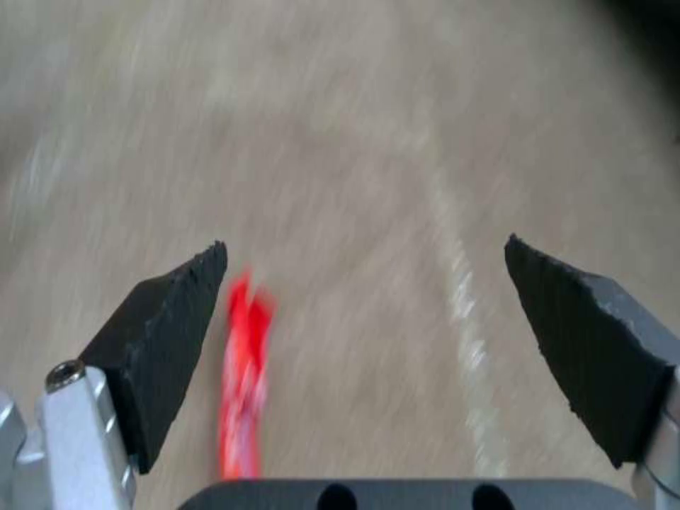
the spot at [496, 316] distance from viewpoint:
57.5 cm
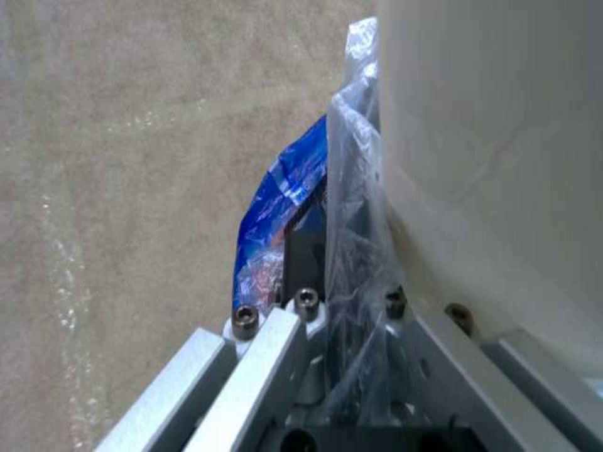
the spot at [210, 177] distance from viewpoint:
58.0 cm
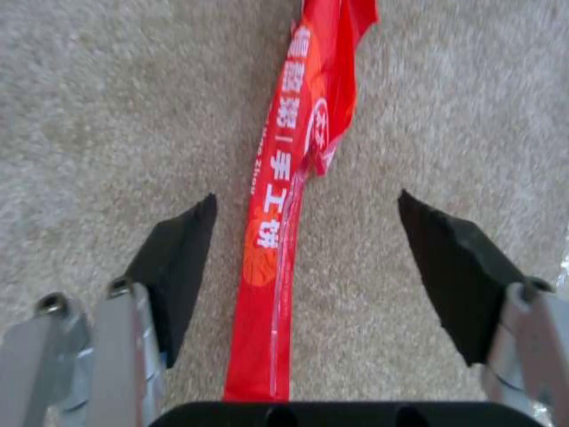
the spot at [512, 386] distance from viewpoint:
8.1 cm
